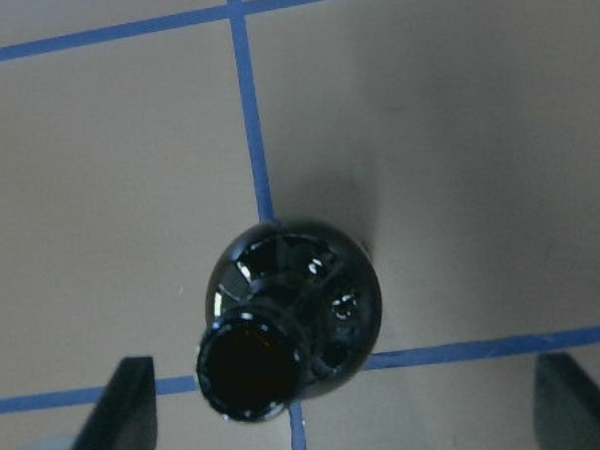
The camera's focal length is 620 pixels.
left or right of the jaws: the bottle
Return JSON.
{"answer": "left"}
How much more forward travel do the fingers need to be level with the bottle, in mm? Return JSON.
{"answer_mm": 18}
